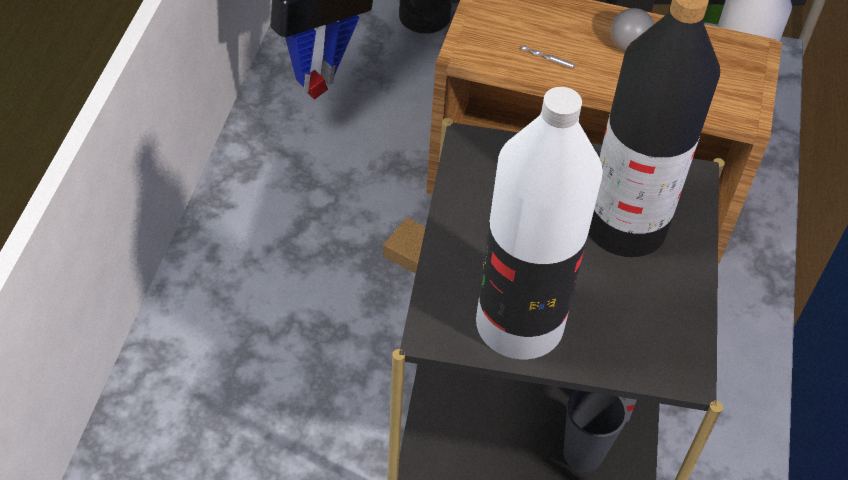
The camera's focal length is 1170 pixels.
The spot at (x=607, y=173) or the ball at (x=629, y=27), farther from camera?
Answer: ball at (x=629, y=27)
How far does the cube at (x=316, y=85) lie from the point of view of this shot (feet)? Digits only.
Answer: 5.2
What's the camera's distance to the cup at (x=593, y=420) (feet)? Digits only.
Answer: 4.6
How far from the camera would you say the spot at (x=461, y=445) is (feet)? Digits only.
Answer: 4.6
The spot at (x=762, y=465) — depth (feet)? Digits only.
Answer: 4.7
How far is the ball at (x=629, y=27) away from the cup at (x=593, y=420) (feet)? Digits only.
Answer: 1.6
